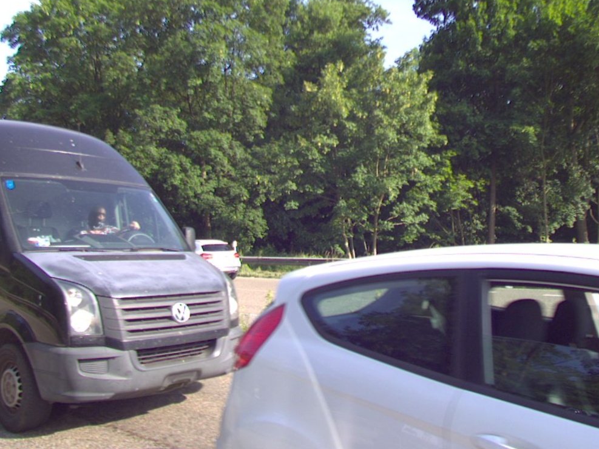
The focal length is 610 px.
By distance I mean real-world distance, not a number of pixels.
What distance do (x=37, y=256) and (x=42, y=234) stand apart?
0.42 metres

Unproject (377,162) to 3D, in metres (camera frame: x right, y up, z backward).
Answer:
(3.75, 2.93, -29.22)

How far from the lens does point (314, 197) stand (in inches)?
1119

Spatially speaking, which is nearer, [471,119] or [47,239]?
[47,239]

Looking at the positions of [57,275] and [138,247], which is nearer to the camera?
[57,275]

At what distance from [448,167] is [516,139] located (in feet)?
13.4

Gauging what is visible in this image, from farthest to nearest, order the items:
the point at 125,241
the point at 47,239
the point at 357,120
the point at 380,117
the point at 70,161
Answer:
the point at 357,120 > the point at 380,117 > the point at 70,161 > the point at 125,241 > the point at 47,239

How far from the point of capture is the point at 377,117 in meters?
25.3

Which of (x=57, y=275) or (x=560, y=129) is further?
(x=560, y=129)

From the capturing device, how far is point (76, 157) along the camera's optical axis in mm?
6141

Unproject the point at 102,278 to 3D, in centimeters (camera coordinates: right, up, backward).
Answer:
(-150, -40, -464)

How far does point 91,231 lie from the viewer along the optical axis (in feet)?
21.6

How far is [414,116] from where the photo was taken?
1063 inches

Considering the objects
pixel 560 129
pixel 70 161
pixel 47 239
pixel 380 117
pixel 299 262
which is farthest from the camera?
pixel 560 129

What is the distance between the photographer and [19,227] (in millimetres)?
5134

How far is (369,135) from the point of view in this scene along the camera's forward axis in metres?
28.8

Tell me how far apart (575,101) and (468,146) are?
19.9ft

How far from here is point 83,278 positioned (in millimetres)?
4550

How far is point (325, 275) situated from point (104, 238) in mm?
3041

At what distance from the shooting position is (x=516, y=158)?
38.2 meters

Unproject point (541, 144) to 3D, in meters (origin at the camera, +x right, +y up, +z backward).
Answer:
(13.18, 4.24, -32.80)

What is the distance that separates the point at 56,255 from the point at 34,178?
1.06 m

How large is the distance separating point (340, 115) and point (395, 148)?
4.78 m
